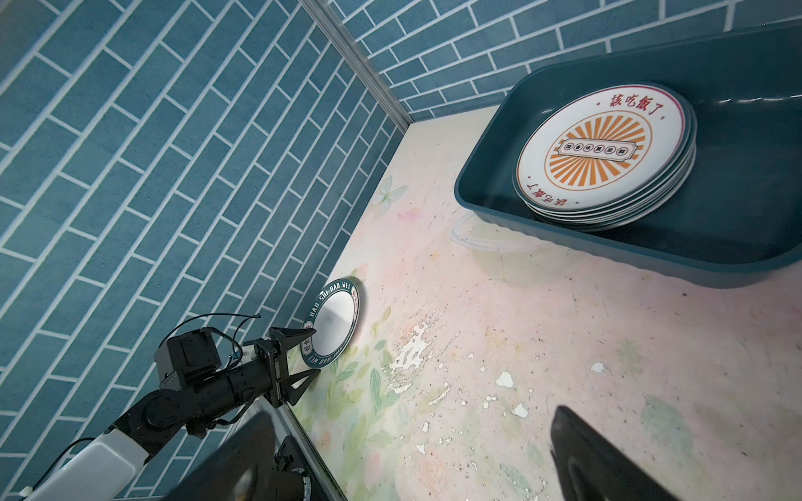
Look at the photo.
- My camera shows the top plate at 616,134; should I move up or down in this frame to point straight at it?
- Up.
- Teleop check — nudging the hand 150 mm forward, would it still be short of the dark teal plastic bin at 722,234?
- Yes.
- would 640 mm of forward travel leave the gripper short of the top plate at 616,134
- No.
